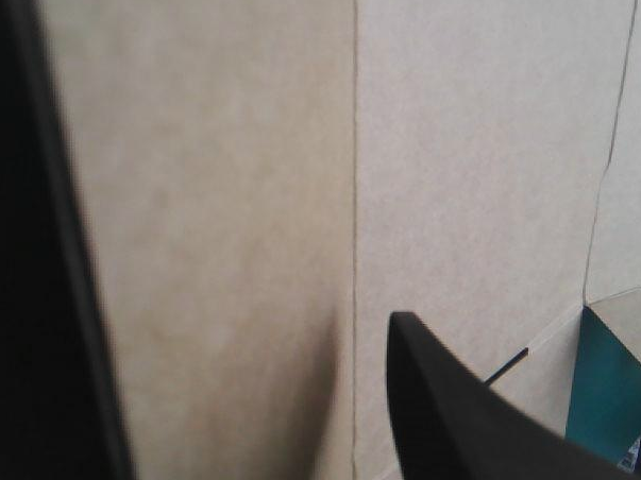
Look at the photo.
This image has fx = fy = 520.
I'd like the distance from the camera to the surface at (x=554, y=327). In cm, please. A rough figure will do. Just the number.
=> 27
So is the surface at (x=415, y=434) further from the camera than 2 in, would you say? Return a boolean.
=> true
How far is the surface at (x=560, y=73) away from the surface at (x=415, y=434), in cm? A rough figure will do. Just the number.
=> 14
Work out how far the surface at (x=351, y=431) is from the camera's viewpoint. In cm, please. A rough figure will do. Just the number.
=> 17
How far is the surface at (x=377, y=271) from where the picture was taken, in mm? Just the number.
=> 152
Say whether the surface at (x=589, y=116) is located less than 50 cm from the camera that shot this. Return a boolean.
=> true
